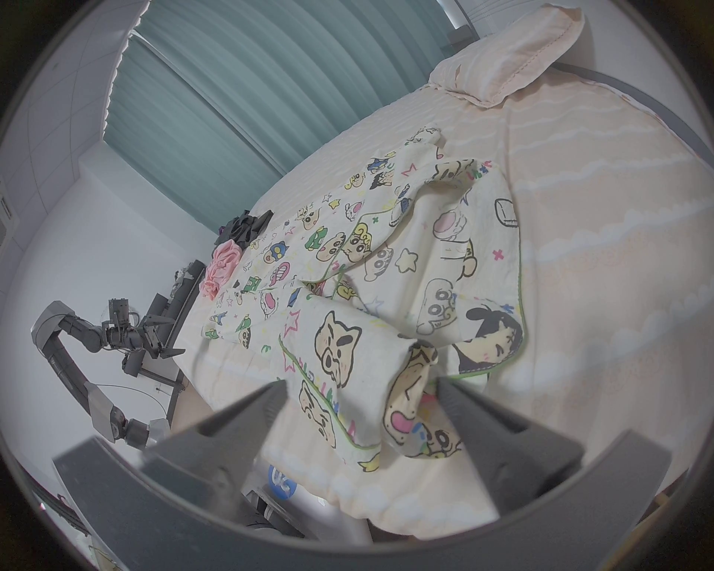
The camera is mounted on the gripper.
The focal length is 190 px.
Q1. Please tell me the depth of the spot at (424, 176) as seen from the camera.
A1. 6.3 inches.

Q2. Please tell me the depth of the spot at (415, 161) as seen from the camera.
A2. 8.3 inches.

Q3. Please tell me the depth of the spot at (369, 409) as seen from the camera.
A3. 3.3 inches.

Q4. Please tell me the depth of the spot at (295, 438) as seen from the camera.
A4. 5.5 inches.

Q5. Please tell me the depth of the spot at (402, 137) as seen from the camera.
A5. 13.9 inches.

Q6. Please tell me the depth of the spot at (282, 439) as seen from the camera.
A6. 5.8 inches.

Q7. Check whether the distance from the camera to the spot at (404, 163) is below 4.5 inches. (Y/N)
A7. N.

